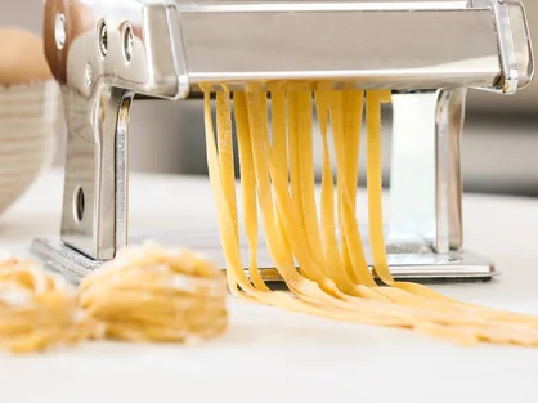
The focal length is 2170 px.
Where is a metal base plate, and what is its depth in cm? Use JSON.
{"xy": [398, 262], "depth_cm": 122.4}
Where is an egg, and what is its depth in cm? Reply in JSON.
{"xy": [7, 58], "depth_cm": 133.1}
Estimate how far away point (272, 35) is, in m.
1.130
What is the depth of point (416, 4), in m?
1.164
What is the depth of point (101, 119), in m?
1.202
